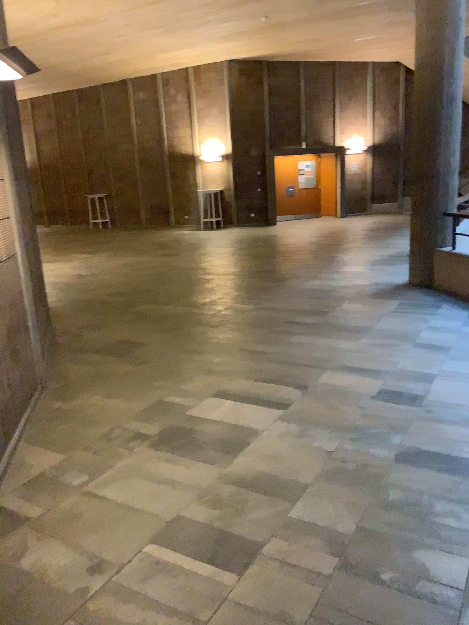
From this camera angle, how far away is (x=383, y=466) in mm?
2682

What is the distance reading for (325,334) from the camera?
489cm

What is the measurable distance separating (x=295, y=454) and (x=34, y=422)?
5.71 ft

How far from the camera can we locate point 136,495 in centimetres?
256

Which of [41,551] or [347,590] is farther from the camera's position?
[41,551]

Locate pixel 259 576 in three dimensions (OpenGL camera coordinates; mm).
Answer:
(98, -1037, -1991)

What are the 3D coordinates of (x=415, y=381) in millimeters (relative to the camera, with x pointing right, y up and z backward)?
(1304, -540, -3727)

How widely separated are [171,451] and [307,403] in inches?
40.4

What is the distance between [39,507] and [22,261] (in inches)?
68.4

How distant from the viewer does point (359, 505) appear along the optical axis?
238 centimetres

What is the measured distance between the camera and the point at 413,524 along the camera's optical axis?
2.22 meters

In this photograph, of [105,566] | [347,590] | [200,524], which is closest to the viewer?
[347,590]

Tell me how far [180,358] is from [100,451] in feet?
5.15

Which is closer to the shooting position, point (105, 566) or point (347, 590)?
point (347, 590)

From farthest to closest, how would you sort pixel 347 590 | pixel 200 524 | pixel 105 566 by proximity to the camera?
1. pixel 200 524
2. pixel 105 566
3. pixel 347 590

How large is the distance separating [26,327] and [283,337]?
233 cm

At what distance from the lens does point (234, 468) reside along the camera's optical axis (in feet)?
9.02

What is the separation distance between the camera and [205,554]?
2.12 m

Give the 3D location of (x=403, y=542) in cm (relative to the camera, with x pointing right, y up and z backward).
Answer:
(69, -97, -212)

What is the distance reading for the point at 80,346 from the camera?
16.0 ft

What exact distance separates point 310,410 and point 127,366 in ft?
5.63

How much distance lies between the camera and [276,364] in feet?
14.0
